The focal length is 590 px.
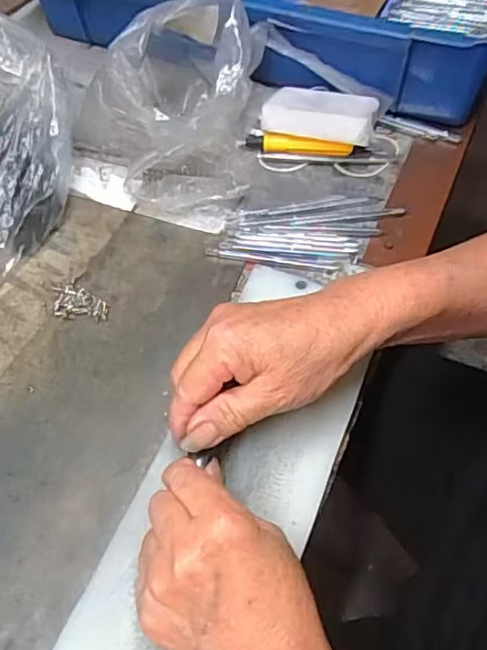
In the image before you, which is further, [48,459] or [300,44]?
[300,44]

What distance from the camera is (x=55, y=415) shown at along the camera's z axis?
0.354 m

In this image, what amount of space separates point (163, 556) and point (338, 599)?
2.318ft

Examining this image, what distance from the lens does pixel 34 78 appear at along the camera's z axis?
40.6cm

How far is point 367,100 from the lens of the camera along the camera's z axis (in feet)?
1.555

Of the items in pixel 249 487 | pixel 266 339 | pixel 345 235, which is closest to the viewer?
pixel 266 339

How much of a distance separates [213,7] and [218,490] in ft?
1.169

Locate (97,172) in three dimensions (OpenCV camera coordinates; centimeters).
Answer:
(-11.9, -12.0, 46.7)

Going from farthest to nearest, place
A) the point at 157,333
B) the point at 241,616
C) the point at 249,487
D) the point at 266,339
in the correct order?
1. the point at 157,333
2. the point at 249,487
3. the point at 266,339
4. the point at 241,616

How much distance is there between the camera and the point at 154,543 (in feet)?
0.866

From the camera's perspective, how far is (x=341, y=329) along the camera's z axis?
0.292m

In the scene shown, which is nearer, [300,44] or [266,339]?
[266,339]

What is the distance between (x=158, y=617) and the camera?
250mm

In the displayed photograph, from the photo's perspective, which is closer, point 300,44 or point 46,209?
point 46,209

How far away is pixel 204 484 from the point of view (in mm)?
272

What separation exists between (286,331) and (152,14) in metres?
0.284

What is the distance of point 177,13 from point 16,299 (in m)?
0.240

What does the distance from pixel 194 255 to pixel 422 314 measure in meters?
0.176

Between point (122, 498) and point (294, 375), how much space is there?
123 millimetres

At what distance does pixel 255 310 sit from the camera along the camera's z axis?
0.974ft

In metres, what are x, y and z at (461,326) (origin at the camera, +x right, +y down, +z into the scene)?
(0.116, 0.002, 0.332)

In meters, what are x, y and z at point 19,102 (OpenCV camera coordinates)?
(-0.159, -0.154, 0.407)

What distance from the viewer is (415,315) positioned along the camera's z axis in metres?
0.306
